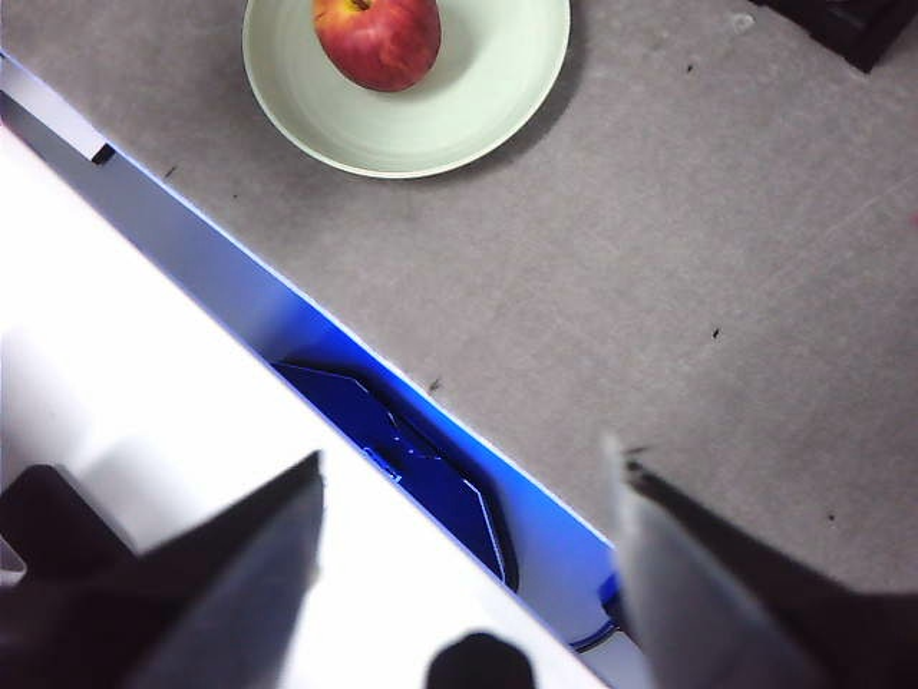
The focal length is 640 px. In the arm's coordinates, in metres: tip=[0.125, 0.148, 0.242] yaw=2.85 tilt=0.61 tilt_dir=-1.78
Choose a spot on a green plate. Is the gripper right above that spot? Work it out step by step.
Green plate: pixel (495, 71)
Going straight down, the gripper lands at: (489, 487)
Gap right in the picture ≈ 0.003 m
Gap up in the picture ≈ 0.251 m
Picture right, in the arm's axes = (cos(yaw), sin(yaw)) = (cos(2.85), sin(2.85)) = (-0.958, 0.287)
Picture up, in the arm's axes = (-sin(yaw), cos(yaw)) = (-0.287, -0.958)
Move = gap right × picture right + gap up × picture up = 0.003 × (-0.958, 0.287) + 0.251 × (-0.287, -0.958) = (-0.075, -0.240) m
Target = tip + move = (0.125, 0.148) + (-0.075, -0.240) = (0.050, -0.092) m
Distance to move = √((-0.075)² + (-0.240)²) = 0.251 m
Lined up (within 0.02 m)? 0.251 ≥ 0.02, so no
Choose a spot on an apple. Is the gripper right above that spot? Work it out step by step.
Apple: pixel (380, 43)
Going straight down, the gripper lands at: (489, 487)
Gap right in the picture ≈ -0.058 m
Gap up in the picture ≈ 0.231 m
Picture right, in the arm's axes = (cos(yaw), sin(yaw)) = (cos(2.85), sin(2.85)) = (-0.958, 0.287)
Picture up, in the arm's axes = (-sin(yaw), cos(yaw)) = (-0.287, -0.958)
Move = gap right × picture right + gap up × picture up = -0.058 × (-0.958, 0.287) + 0.231 × (-0.287, -0.958) = (-0.011, -0.238) m
Target = tip + move = (0.125, 0.148) + (-0.011, -0.238) = (0.114, -0.090) m
Distance to move = √((-0.011)² + (-0.238)²) = 0.238 m
Lined up (within 0.02 m)? 0.238 ≥ 0.02, so no
